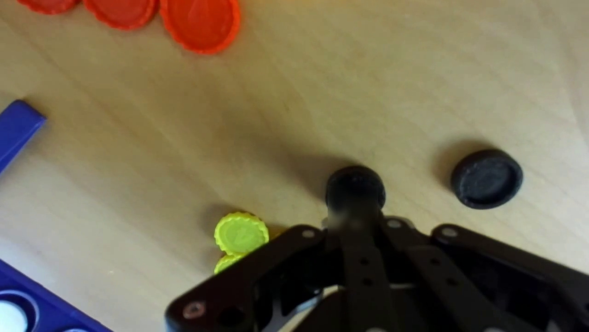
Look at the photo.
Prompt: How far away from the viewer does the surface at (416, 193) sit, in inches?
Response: 7.0 in.

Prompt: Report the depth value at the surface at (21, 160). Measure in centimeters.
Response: 19.0 cm.

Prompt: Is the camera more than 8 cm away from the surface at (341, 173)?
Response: Yes.

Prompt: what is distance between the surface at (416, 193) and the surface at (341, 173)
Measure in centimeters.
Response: 4.2 cm.

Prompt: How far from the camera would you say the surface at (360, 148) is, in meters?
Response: 0.167 m.

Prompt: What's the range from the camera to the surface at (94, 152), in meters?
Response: 0.182 m.

